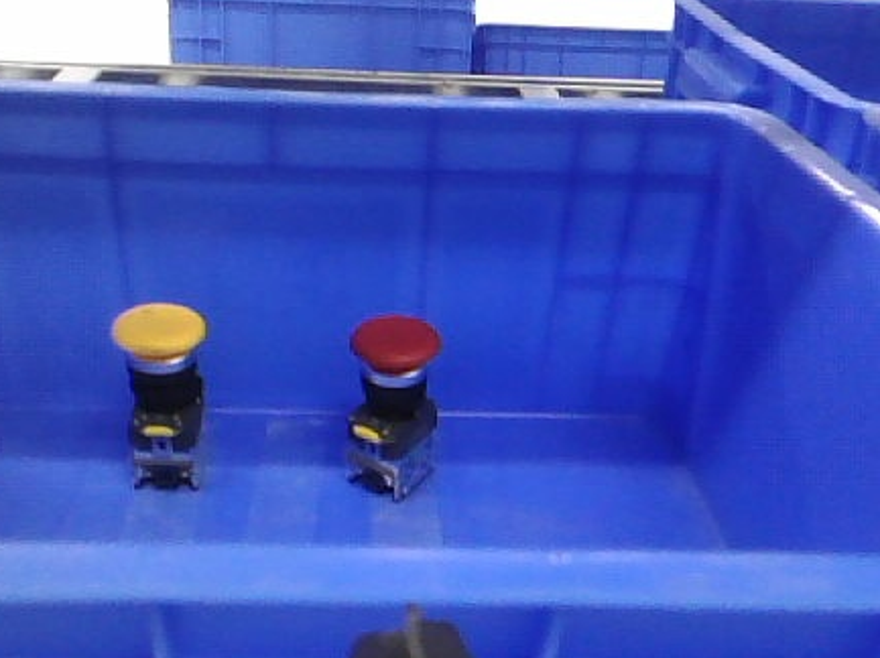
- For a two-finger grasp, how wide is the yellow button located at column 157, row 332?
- approximately 38mm
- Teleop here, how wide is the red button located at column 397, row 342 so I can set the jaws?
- approximately 38mm
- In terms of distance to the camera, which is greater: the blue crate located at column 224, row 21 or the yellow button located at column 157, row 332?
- the blue crate
